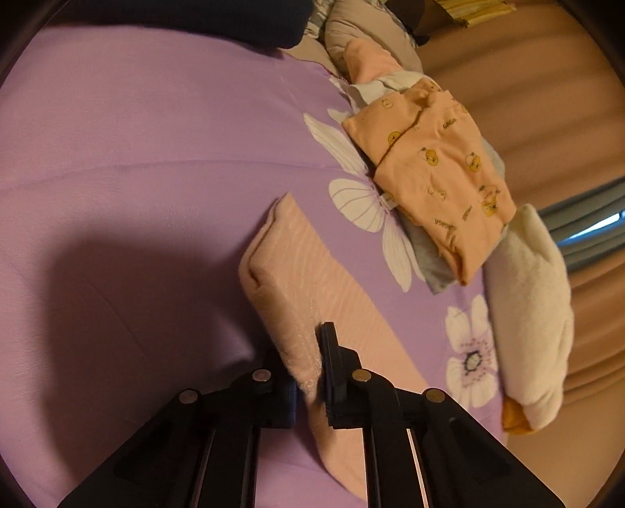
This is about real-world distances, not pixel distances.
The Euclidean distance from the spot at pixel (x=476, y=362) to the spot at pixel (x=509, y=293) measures 5.8 inches.
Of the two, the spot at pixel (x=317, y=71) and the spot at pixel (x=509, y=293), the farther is the spot at pixel (x=509, y=293).
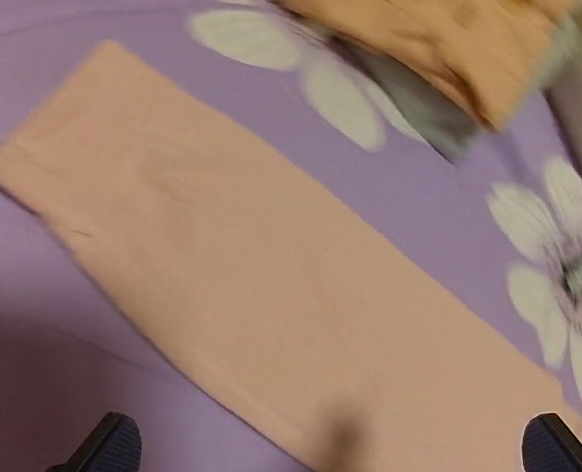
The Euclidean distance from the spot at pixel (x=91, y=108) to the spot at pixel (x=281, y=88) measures 4.3 inches.
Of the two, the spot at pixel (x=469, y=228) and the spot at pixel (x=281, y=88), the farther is the spot at pixel (x=469, y=228).
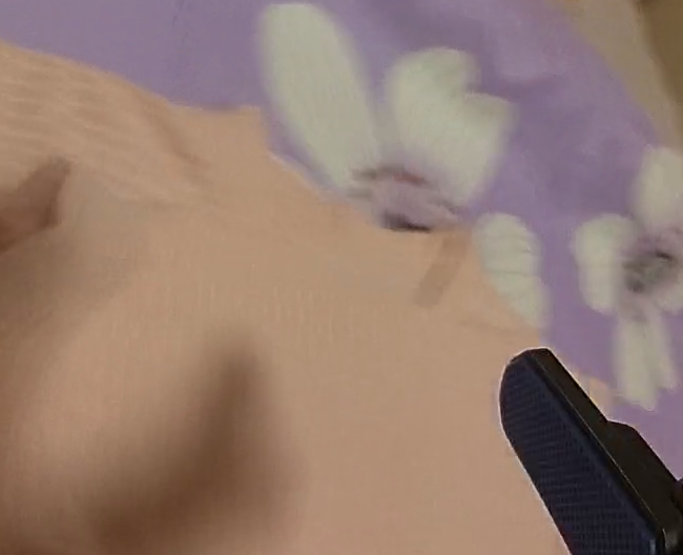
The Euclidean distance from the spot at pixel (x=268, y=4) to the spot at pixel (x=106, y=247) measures 5.4 inches.
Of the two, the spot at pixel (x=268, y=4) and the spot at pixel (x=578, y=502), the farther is the spot at pixel (x=268, y=4).
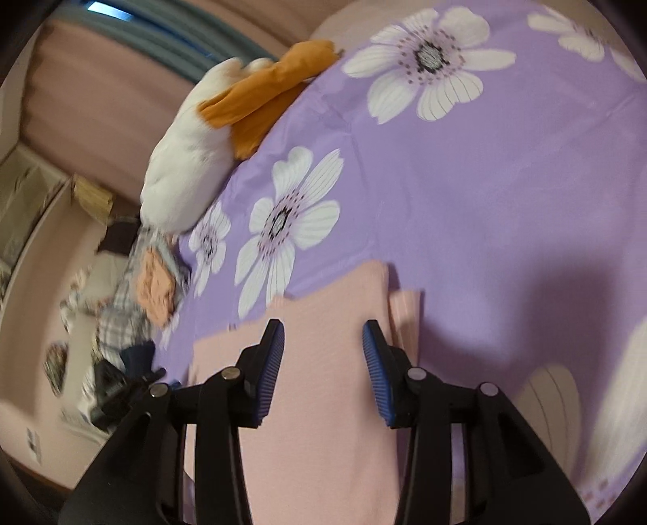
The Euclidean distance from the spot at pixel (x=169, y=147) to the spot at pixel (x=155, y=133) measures 40.1 inches.
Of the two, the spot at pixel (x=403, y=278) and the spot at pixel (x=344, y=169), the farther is the spot at pixel (x=344, y=169).
